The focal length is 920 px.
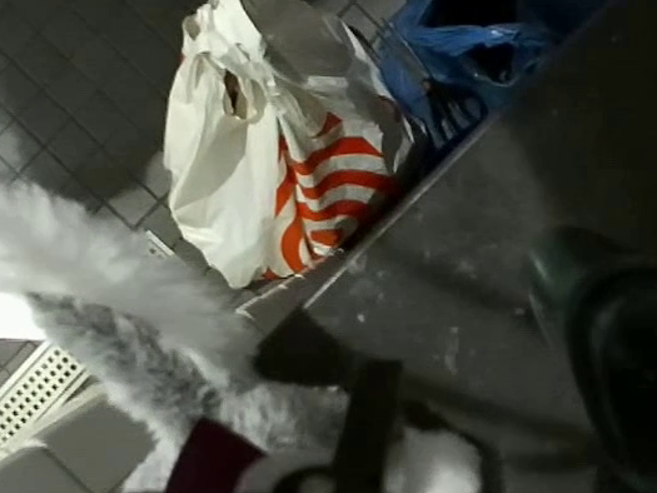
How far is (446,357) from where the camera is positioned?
0.911 feet

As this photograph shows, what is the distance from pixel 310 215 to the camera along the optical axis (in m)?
1.083

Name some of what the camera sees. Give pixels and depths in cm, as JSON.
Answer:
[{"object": "white plastic bag", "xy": [249, 148], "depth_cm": 105.4}]

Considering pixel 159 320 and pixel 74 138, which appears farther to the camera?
pixel 74 138

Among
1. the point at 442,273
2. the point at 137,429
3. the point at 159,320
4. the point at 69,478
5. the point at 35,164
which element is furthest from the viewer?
the point at 35,164

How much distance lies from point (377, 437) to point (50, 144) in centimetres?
114.9

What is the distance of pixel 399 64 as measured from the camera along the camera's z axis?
113.5cm

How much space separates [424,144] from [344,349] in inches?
35.55

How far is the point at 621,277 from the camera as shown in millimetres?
155

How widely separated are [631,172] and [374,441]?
169 millimetres

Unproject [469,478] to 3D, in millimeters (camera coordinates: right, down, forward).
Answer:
(41, 69, 266)

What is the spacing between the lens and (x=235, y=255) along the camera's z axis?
1147mm

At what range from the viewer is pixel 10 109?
121.7cm

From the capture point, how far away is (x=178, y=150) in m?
1.071

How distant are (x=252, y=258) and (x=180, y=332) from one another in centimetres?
91.0

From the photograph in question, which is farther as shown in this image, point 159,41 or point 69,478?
point 159,41

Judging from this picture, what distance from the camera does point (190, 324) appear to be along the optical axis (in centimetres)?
23.8

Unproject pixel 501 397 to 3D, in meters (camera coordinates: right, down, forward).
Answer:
(0.053, 0.046, 0.276)
